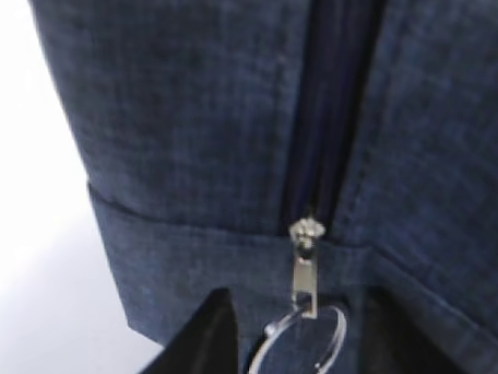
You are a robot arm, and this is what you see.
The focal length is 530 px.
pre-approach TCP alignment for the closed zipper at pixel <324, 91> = Right 0.5 centimetres; up 5.6 centimetres.
